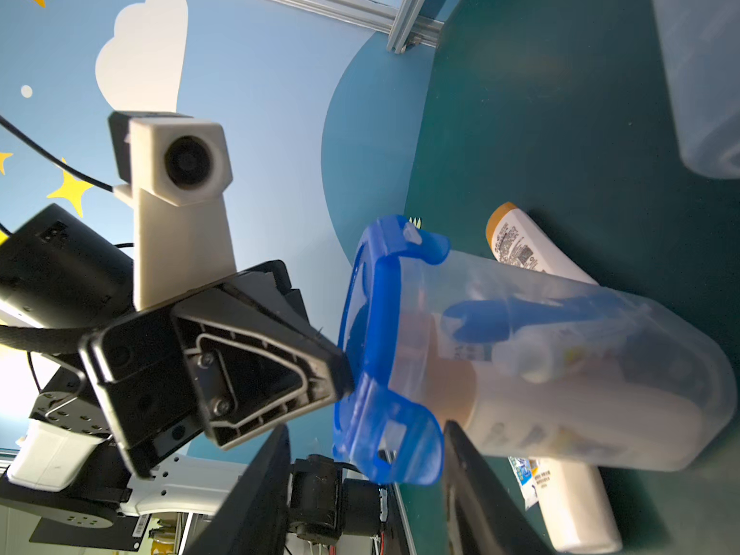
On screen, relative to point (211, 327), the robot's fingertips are lower.
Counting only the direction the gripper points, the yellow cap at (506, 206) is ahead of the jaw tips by 0.193 m.
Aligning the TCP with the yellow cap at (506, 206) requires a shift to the right.
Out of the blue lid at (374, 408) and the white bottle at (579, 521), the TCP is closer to the blue lid.
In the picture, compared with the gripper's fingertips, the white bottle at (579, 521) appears lower.
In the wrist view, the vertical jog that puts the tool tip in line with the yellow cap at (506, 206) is 0.007 m up.
